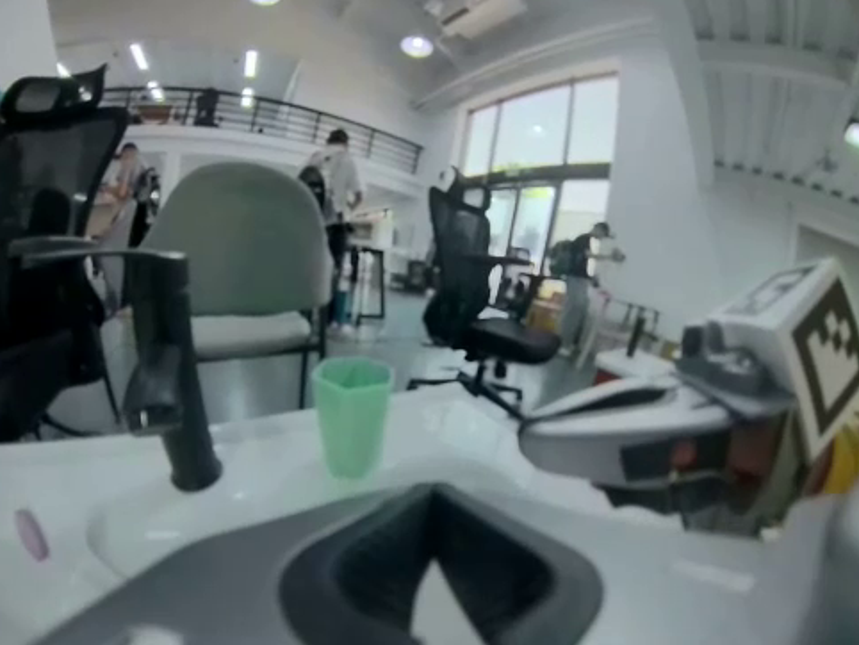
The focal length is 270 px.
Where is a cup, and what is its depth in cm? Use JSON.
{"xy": [355, 414], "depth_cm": 19.7}
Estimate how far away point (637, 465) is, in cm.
9.7
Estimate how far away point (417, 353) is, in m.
2.037
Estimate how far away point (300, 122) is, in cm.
399.0
